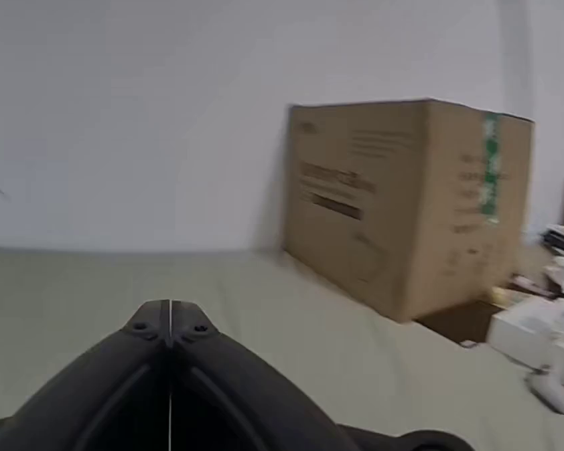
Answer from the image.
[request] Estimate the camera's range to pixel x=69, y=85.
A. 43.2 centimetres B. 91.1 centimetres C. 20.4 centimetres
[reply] B
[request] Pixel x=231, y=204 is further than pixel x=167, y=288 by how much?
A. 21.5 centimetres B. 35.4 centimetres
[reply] B
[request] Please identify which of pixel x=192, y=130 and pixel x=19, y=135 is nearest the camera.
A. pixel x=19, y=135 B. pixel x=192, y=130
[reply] A
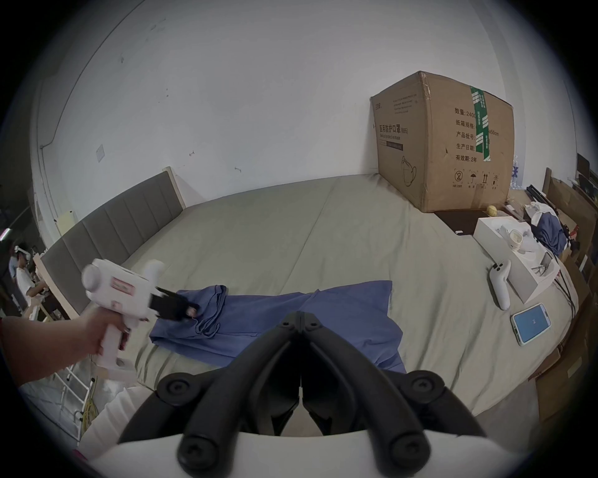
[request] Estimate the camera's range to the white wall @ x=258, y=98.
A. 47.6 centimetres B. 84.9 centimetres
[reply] B
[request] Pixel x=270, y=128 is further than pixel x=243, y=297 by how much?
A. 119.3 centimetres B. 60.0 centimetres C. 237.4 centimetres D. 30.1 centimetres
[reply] B
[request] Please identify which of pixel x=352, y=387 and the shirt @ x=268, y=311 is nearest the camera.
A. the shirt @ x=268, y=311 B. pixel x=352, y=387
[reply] B
